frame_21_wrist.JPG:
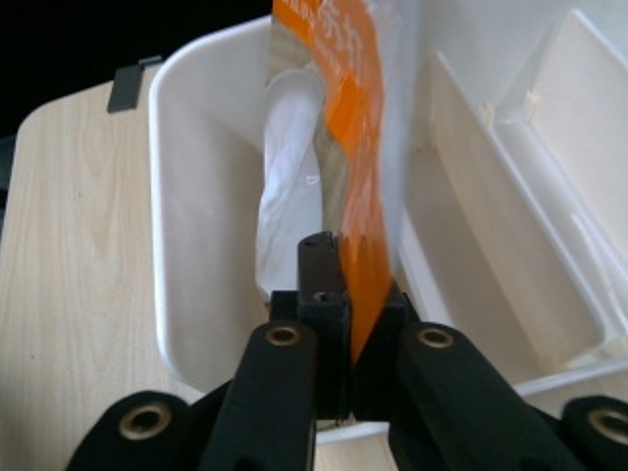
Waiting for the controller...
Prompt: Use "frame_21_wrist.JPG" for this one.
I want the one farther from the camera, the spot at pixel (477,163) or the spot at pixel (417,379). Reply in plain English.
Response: As for the spot at pixel (477,163) and the spot at pixel (417,379), the farther away is the spot at pixel (477,163).

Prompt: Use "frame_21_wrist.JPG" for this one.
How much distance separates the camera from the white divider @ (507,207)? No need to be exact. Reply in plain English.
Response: The range from the camera to the white divider @ (507,207) is 17 centimetres.

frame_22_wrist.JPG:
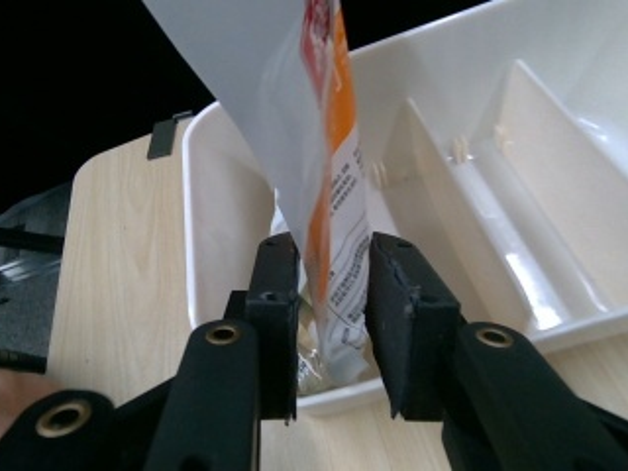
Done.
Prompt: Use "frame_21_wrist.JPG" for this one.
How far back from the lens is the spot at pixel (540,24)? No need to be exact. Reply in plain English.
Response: Seen from the camera, the spot at pixel (540,24) lies at a depth of 19 centimetres.

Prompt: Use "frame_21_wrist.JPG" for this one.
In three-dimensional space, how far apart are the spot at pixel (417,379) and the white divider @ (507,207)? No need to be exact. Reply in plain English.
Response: The distance of the spot at pixel (417,379) from the white divider @ (507,207) is about 13 centimetres.

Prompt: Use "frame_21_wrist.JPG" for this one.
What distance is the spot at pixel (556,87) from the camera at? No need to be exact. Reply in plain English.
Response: Relative to the camera, the spot at pixel (556,87) sits at a depth of 20 centimetres.

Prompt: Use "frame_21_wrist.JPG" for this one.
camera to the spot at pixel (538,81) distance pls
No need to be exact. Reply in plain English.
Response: Seen from the camera, the spot at pixel (538,81) lies at a depth of 21 centimetres.

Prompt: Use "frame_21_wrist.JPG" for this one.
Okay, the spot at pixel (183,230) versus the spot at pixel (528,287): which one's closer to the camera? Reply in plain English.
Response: Comparing the spot at pixel (183,230) with the spot at pixel (528,287), the nearer to the camera is the spot at pixel (183,230).

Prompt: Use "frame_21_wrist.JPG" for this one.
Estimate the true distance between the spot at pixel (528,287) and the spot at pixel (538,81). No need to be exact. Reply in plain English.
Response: The vector from the spot at pixel (528,287) to the spot at pixel (538,81) has a length of 11 centimetres.

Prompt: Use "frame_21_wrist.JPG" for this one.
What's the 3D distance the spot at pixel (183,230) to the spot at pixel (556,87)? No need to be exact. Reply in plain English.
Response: Measured in 3D, the distance from the spot at pixel (183,230) to the spot at pixel (556,87) is 18 centimetres.

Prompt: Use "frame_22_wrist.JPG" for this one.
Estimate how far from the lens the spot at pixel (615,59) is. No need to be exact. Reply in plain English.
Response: Measured from the camera, the spot at pixel (615,59) is 23 centimetres away.

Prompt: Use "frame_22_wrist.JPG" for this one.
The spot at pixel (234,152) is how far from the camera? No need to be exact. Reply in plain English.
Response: The estimated depth of the spot at pixel (234,152) from the camera is 23 centimetres.

